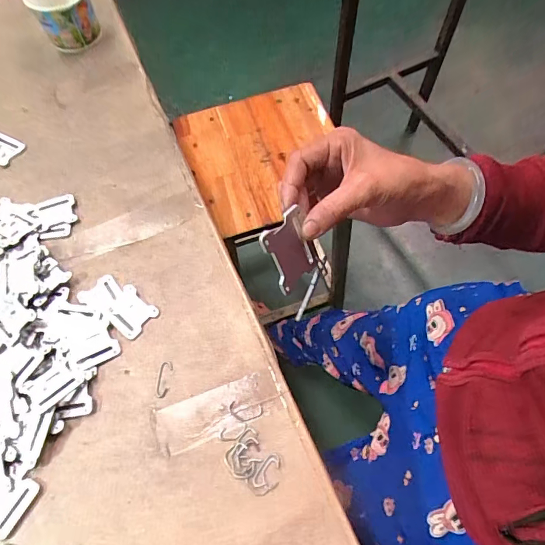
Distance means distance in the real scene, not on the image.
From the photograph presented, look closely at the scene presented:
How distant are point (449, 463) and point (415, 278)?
3.366 ft

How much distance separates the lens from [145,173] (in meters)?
0.555

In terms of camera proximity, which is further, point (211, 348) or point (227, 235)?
point (227, 235)

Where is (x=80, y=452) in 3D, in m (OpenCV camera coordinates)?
(-0.188, 0.176, 0.412)

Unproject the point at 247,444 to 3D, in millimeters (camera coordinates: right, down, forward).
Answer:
(-24, 168, 410)

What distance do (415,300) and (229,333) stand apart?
0.920 feet

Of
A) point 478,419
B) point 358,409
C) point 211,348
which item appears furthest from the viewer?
point 358,409

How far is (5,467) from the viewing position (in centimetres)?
40.0

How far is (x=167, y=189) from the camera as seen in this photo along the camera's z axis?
54.3cm

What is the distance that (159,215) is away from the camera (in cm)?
52.8

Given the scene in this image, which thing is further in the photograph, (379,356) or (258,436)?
(379,356)

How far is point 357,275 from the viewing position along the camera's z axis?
135.4 cm

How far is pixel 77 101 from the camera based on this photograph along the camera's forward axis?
23.95 inches

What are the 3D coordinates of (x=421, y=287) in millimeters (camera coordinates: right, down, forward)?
(500, 50, 1414)

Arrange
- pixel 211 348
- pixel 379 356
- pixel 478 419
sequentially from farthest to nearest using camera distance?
pixel 379 356 > pixel 211 348 > pixel 478 419

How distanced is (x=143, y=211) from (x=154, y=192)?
0.100 feet

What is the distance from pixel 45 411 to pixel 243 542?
225 mm

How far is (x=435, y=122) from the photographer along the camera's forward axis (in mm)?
1780

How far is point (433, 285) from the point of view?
55.87 inches

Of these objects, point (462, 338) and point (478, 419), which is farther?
point (462, 338)

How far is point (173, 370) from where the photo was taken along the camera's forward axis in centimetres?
44.6

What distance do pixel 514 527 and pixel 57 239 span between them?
21.72 inches

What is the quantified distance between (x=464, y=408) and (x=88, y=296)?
1.360 ft
